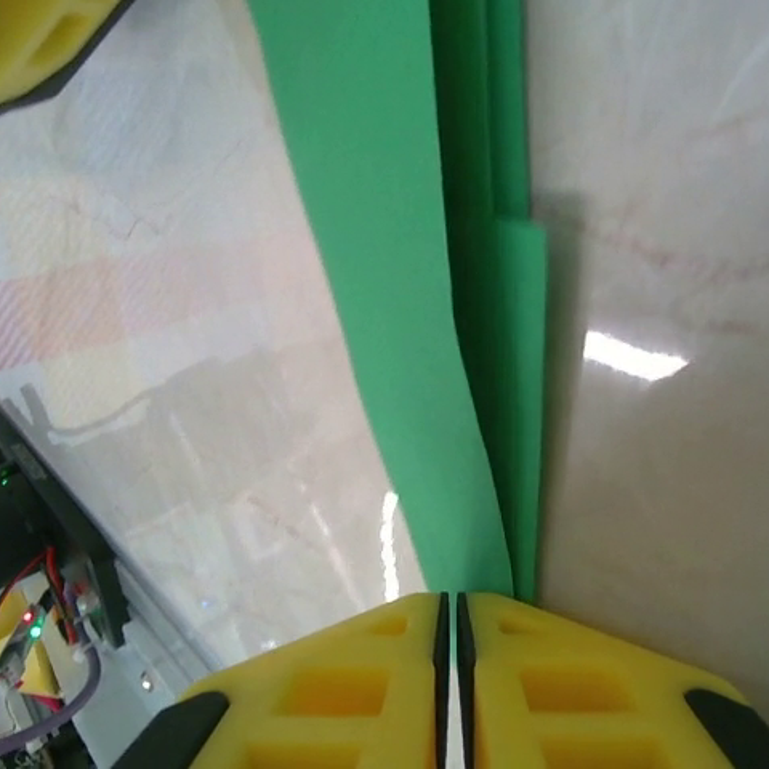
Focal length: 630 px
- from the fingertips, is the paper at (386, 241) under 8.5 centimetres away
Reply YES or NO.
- YES.
